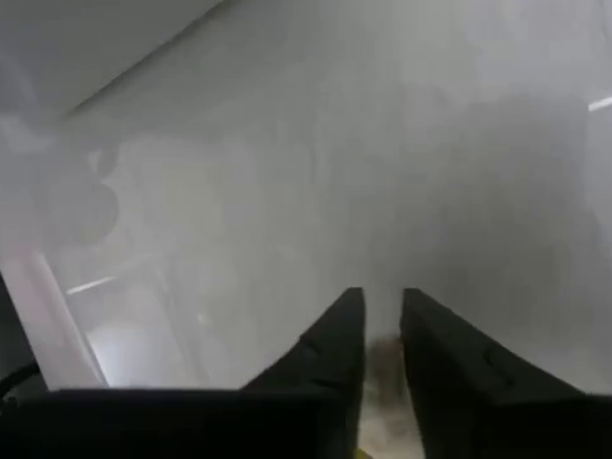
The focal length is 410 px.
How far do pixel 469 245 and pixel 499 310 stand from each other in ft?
0.062

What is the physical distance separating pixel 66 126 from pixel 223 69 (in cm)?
7.4

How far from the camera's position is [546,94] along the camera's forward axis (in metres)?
0.090

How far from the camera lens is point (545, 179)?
93mm

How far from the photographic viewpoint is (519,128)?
0.094 m

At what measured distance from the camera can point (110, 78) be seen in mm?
142

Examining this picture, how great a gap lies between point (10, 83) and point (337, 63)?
0.096m

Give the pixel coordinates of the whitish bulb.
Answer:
(381, 364)

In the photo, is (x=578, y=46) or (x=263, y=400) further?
(x=578, y=46)

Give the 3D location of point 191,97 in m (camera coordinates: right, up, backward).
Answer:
(-0.036, 0.042, -0.136)

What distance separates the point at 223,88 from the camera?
0.427 feet

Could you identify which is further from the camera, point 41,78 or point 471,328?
point 41,78

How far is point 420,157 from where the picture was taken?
4.18 inches

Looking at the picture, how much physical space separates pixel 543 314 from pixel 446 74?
0.065 metres

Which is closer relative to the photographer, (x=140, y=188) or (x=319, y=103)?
(x=319, y=103)

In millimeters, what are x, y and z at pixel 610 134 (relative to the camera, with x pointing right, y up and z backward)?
(68, 21, -86)

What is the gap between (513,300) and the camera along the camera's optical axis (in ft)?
0.333

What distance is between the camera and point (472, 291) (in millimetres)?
106
